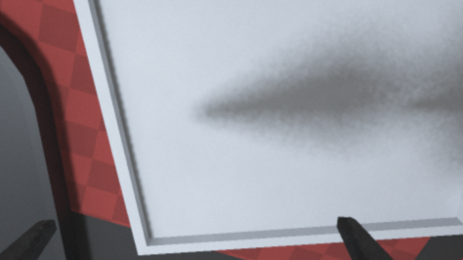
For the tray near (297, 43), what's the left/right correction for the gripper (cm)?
4.6 cm right, roughly.
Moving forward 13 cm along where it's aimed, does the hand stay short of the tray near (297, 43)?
no
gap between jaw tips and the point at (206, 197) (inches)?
That's about 4.0 in.
